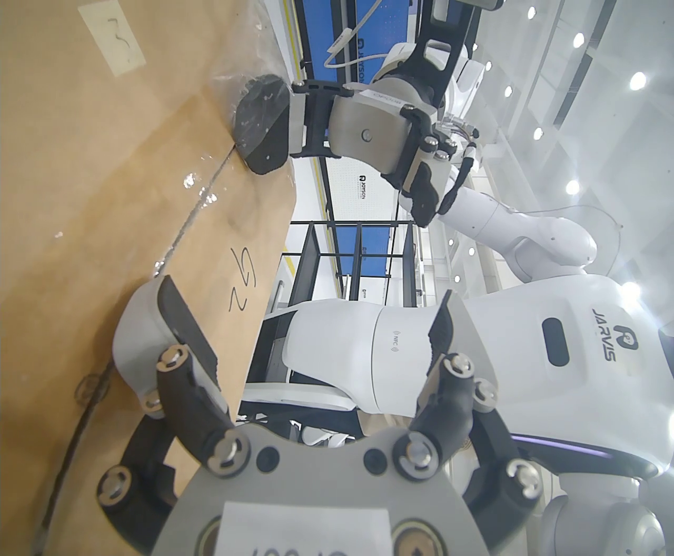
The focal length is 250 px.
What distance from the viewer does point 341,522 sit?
0.047 meters

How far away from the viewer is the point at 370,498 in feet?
0.166

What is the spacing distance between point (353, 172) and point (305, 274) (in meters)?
2.089

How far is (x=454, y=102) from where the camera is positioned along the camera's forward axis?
22.3 cm

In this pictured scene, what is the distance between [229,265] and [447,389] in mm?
133

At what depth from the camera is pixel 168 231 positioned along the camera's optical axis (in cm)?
10.9

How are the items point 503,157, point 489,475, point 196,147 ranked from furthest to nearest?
point 503,157
point 196,147
point 489,475

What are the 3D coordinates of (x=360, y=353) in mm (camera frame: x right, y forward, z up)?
(71, 462, -129)

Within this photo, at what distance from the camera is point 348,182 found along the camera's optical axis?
327.2cm

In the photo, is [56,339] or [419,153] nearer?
[56,339]

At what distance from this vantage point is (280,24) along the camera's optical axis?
205.1cm

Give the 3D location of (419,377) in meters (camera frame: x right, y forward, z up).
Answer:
(0.163, 0.416, -0.159)

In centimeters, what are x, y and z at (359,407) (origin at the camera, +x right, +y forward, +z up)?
(7.2, 48.5, -24.2)

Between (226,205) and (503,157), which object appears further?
(503,157)

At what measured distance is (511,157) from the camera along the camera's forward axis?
4573mm

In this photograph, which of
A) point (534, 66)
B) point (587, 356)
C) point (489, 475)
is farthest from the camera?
point (534, 66)

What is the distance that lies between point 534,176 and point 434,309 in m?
5.648

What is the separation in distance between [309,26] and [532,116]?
435.1 cm

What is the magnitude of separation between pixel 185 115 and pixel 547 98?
235.52 inches

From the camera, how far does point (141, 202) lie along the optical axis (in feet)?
0.311

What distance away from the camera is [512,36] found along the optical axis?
384.9 cm

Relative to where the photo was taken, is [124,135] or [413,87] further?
[413,87]

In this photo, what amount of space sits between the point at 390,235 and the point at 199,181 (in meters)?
3.898
